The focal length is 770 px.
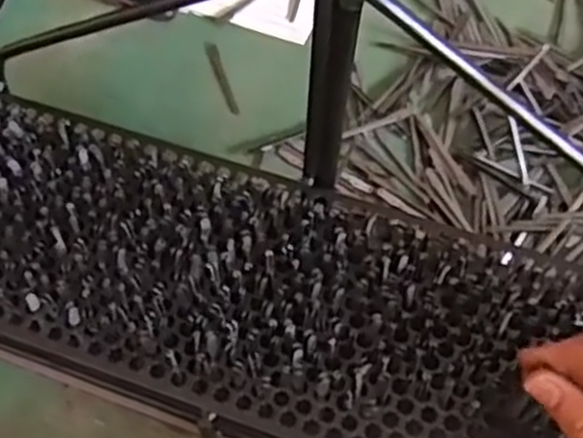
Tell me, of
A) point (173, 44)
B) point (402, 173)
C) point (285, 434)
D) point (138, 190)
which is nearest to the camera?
point (285, 434)

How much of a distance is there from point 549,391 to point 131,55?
399 mm

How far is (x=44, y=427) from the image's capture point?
44.2 centimetres

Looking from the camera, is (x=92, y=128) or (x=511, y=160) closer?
(x=92, y=128)

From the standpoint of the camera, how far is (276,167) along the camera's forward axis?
53.2 centimetres

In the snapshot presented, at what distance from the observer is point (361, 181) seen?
1.713 feet

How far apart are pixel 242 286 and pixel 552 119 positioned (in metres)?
0.27

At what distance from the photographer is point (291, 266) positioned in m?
0.40

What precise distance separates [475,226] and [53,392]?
28.2cm

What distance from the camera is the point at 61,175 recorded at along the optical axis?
0.43 metres

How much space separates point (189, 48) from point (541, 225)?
11.09 inches

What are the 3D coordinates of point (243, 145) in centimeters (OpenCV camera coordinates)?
(-3.4, -5.2, 54.3)

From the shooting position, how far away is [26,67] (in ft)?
1.85

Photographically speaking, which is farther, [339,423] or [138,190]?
[138,190]

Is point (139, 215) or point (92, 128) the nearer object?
point (139, 215)

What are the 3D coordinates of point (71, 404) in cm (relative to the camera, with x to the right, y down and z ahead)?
(-13.0, 11.0, 44.9)

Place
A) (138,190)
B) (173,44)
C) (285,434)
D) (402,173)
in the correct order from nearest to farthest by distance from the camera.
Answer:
(285,434) → (138,190) → (402,173) → (173,44)

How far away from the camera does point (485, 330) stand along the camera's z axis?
0.40m

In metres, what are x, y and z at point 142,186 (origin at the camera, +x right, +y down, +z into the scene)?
(-0.084, -0.018, 0.429)

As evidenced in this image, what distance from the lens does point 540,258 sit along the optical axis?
496 millimetres

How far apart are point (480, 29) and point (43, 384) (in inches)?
15.61

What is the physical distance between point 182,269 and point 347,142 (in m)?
0.18

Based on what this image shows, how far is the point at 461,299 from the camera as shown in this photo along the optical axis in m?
0.40
